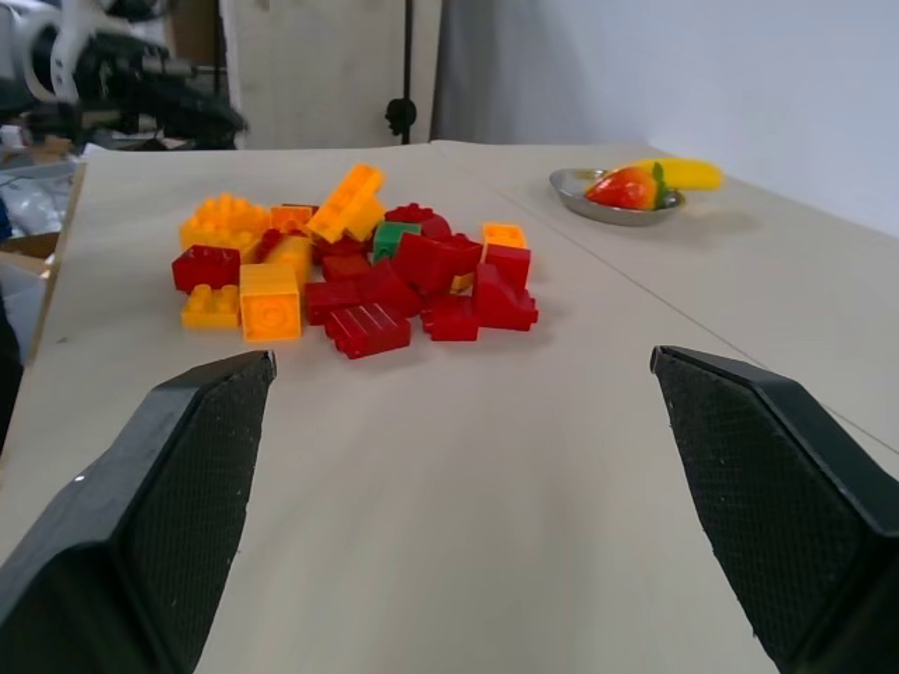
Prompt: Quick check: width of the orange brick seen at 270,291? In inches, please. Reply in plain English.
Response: A gripper closing on the orange brick seen at 270,291 needs an opening of about 1.2 inches.

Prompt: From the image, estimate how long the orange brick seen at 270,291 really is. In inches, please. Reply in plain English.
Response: Based on the photo, the length of the orange brick seen at 270,291 is estimated at 1.8 inches.

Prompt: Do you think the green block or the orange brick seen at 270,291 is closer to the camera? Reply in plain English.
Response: Of the orange brick seen at 270,291 and the green block, the one nearer the lens is the orange brick.

